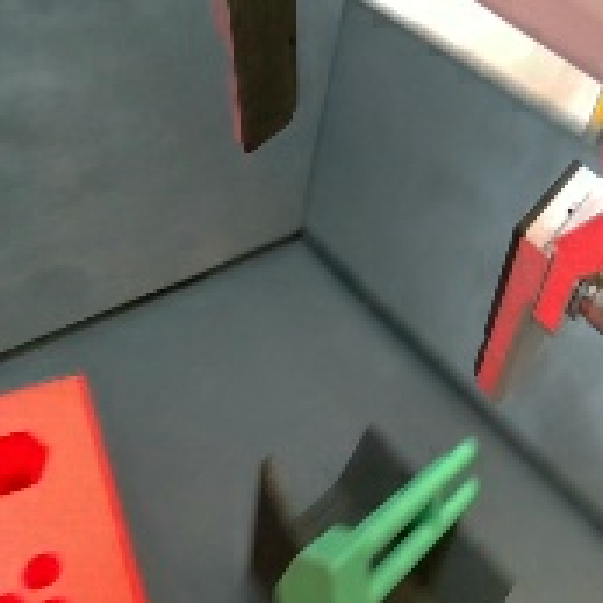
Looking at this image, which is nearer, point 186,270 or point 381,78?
point 186,270

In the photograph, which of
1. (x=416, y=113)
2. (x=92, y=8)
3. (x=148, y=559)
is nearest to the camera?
(x=148, y=559)

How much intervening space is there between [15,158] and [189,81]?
6.29 inches

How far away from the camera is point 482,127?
51.8 cm

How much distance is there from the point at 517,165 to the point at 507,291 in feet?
1.40

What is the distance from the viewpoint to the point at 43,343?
0.43m

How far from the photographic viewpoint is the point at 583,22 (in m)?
0.07

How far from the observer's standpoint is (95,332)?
44.3 cm

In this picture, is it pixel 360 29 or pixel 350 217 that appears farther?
pixel 360 29

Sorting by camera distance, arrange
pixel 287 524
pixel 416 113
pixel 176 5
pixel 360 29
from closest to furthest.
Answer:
1. pixel 287 524
2. pixel 176 5
3. pixel 416 113
4. pixel 360 29

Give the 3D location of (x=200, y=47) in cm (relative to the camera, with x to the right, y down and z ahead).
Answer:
(-9.3, -17.7, 52.1)

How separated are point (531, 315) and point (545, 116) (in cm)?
44.9

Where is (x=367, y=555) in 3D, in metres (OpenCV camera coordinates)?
(0.031, 0.089, 0.249)

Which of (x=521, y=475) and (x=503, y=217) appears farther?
(x=503, y=217)

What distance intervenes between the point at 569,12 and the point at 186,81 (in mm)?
480

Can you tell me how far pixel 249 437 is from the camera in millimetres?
401

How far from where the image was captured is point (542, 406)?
429 millimetres

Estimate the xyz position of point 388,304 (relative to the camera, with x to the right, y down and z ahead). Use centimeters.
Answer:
(8.2, 0.3, 51.0)

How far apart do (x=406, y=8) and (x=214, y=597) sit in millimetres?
566

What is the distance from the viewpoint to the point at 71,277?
437mm

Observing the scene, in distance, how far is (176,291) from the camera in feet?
1.62

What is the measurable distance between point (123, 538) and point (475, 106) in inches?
16.84

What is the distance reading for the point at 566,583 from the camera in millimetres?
360
